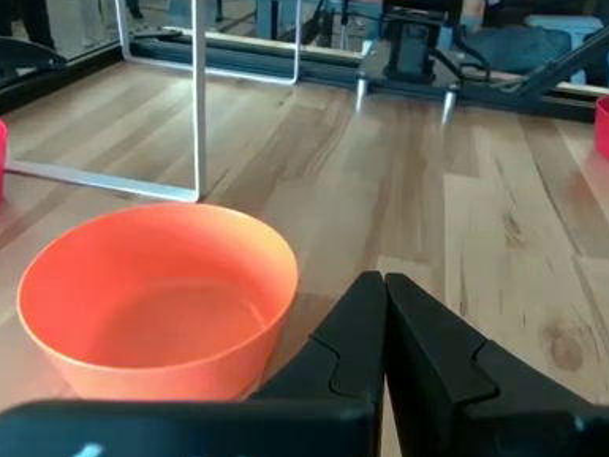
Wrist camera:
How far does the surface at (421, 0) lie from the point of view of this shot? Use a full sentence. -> The z-distance from the camera to the surface at (421, 0) is 0.563 metres.
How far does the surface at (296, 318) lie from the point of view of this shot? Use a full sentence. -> The z-distance from the camera to the surface at (296, 318) is 0.288 metres.
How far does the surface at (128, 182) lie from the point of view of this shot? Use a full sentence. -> The z-distance from the camera to the surface at (128, 182) is 0.403 metres.
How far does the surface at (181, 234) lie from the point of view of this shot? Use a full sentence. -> The z-distance from the camera to the surface at (181, 234) is 0.291 metres.
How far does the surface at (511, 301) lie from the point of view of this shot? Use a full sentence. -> The z-distance from the camera to the surface at (511, 301) is 0.309 metres.
